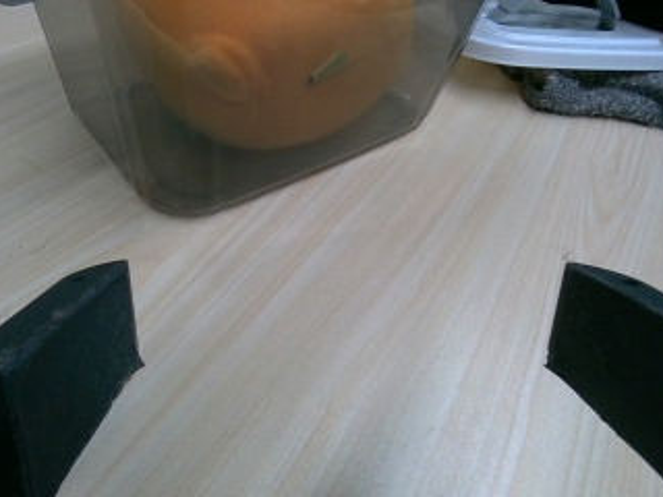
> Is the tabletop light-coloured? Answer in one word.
Yes
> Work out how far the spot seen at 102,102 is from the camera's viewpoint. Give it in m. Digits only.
0.183
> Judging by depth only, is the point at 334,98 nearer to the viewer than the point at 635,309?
nope
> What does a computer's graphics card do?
It renders the images that are shown on the screen.
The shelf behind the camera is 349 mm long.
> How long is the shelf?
349 mm
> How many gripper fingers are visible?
Two fingers
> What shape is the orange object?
It is rounded, with a small bump on its side.
